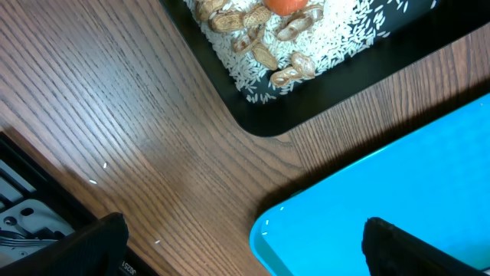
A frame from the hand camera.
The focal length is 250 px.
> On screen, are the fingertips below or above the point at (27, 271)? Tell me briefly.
The fingertips appear above the point at (27, 271) in the image.
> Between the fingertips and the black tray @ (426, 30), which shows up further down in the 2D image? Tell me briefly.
The fingertips are further down in the 2D image.
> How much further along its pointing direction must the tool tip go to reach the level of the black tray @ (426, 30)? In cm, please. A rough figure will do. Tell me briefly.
12 cm ahead.
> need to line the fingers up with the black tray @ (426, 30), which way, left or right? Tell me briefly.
Right!
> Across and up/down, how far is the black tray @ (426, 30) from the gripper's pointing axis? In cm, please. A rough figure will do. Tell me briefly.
Move 13 cm right and 6 cm up.
